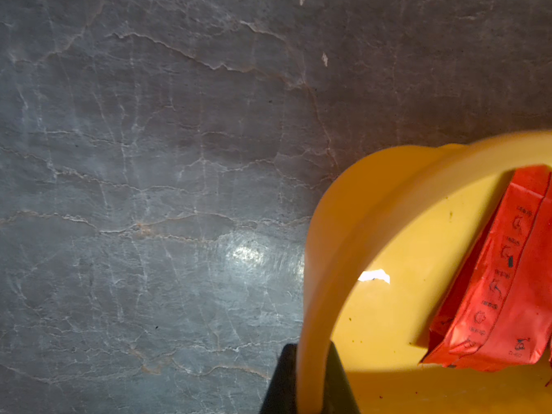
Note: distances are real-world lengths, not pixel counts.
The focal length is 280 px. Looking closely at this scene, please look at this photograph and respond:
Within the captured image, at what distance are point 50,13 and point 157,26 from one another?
54 millimetres

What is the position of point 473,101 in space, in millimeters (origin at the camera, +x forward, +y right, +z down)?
(131, 104, -52)

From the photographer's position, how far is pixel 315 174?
15.3 cm

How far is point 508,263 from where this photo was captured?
0.381 ft

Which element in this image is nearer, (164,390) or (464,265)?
(464,265)

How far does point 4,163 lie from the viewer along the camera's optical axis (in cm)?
17.7

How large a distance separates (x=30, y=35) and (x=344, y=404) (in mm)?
209

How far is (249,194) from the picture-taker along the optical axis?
162mm

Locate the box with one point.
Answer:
[407, 176]

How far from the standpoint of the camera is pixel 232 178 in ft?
0.53

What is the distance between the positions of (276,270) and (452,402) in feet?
0.38

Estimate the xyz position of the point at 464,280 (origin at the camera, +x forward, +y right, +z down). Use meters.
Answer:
(0.122, 0.090, 0.033)

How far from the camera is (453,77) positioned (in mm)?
129

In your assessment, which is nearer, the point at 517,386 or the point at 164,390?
the point at 517,386

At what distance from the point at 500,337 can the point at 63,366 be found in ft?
0.90

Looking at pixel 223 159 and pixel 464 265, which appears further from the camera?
pixel 223 159

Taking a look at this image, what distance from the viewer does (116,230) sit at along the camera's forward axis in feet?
0.59

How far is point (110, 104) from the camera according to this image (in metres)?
0.16
